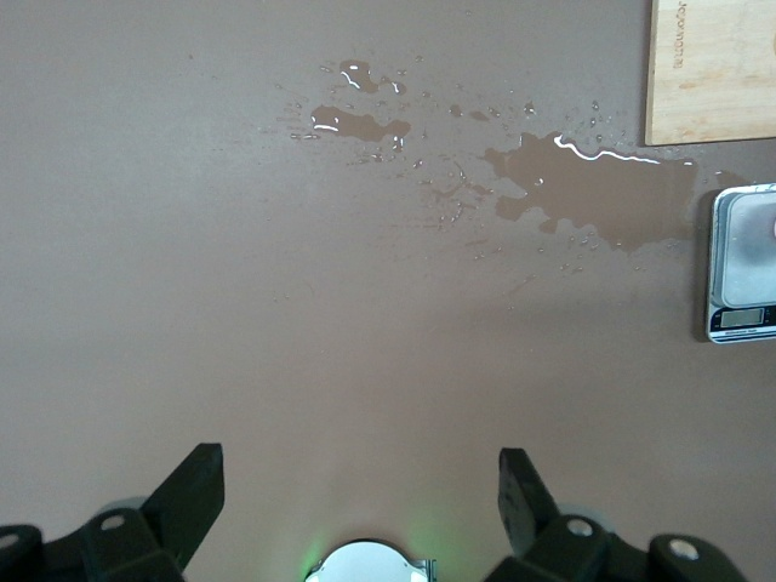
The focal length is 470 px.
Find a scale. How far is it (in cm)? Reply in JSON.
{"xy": [742, 254], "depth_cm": 57.5}
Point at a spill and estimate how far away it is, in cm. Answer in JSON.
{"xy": [632, 197], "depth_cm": 59.6}
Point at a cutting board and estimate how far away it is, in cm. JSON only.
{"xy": [712, 49], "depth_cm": 54.3}
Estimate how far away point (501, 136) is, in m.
0.578
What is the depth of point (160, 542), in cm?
11.5
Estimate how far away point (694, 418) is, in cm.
66.9
